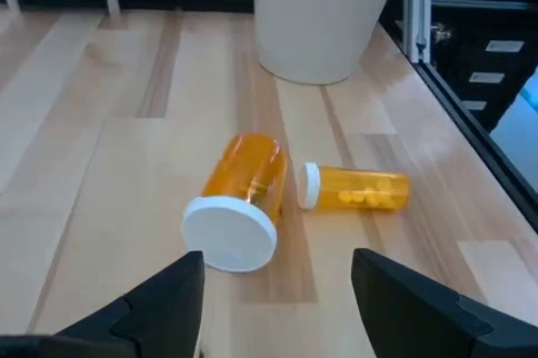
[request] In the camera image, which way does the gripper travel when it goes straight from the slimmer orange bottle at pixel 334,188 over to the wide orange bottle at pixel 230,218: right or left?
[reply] Left
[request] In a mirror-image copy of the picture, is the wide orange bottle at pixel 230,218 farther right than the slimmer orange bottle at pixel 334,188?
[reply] Yes
